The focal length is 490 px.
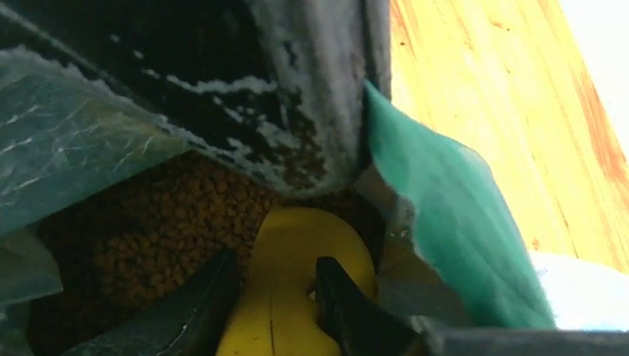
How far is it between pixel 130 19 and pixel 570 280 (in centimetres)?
23.9

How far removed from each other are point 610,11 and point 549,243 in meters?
0.27

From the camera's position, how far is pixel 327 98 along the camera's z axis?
0.04 m

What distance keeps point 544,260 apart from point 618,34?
1.334 ft

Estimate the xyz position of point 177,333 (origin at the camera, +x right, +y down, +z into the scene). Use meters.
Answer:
(-0.024, 0.028, 0.084)

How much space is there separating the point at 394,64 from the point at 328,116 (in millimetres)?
484

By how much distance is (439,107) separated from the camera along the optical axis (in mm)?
495

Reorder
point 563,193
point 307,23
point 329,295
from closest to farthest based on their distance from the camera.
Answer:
point 307,23, point 329,295, point 563,193

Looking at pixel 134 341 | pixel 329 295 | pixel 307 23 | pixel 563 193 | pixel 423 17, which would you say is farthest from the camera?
pixel 423 17

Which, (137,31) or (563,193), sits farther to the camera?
(563,193)

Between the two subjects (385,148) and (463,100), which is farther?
(463,100)

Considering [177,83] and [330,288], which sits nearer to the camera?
[177,83]

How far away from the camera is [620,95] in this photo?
1.754 feet

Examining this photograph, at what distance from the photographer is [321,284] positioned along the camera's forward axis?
0.383 feet

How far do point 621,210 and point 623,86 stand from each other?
141mm

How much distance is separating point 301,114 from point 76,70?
21 mm

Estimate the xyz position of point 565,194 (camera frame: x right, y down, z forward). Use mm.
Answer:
(244, 17, 480)

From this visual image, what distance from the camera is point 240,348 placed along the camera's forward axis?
8.2cm

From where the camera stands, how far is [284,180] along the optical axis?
51 millimetres

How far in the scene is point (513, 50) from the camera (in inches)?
21.18

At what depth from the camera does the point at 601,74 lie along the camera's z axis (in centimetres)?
54.8

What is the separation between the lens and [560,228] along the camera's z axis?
466mm

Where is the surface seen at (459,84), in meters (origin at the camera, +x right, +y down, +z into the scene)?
(0.149, -0.096, 0.510)
